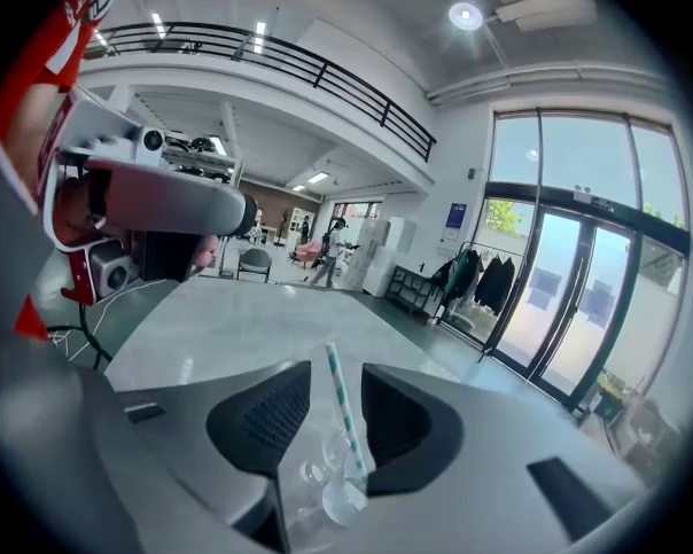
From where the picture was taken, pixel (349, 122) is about 1.99 m away.
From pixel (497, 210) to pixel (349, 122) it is 2.81 m.
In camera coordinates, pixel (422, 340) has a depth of 2.18 m.
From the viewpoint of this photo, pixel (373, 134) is 2.18 m away.
